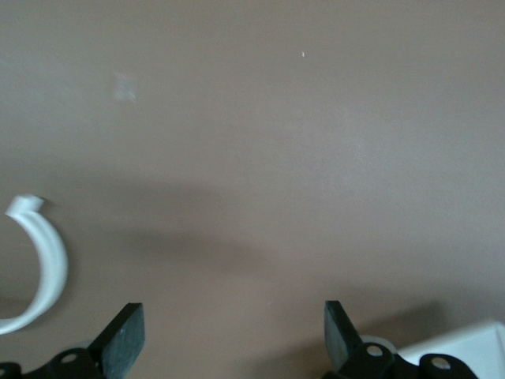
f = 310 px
Q: how far in front of the tool tip is the white curved strip at (43, 268), along the approach
Report lengths in cm.
A: 20.7
Q: Does the white curved strip at (43, 268) appear on the left or right relative to the tool tip?
A: left
